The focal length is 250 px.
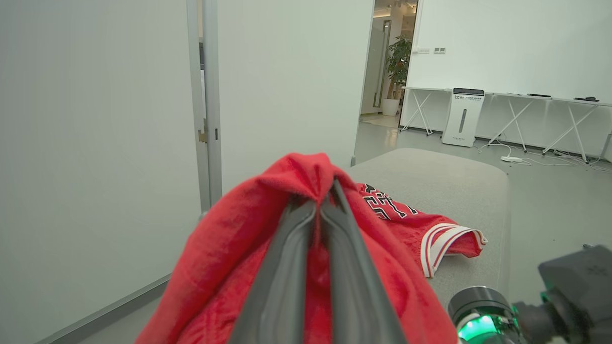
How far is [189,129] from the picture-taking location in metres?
0.685

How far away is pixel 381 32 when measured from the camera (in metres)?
4.278

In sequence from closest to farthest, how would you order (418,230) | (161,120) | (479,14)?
(418,230) → (161,120) → (479,14)

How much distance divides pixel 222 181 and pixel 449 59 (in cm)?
368.6

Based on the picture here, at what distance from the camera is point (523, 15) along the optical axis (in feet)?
8.615

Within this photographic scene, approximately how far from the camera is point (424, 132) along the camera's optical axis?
386.3cm

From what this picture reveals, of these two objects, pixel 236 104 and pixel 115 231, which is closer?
pixel 115 231

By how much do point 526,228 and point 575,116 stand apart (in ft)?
8.064

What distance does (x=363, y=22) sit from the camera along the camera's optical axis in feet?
4.080

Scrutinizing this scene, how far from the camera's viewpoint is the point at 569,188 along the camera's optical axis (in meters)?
1.894

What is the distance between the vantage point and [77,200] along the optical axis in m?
0.525

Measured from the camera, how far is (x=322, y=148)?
1229 mm

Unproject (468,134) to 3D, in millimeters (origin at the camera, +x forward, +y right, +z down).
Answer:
(2950, 1991, -458)

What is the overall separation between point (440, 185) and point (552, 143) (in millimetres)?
3364

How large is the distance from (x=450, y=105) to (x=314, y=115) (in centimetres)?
261.1

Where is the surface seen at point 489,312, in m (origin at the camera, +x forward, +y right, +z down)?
(0.157, 0.120, 0.092)

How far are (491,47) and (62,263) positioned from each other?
4124 millimetres

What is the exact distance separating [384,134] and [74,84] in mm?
3592

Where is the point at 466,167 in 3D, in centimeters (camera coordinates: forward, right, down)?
(95.3, 63.3, -1.9)

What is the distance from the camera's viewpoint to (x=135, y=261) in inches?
25.81

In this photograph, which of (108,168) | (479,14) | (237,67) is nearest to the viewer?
(108,168)

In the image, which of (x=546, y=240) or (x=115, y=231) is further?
(x=546, y=240)

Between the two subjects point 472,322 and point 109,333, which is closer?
point 472,322
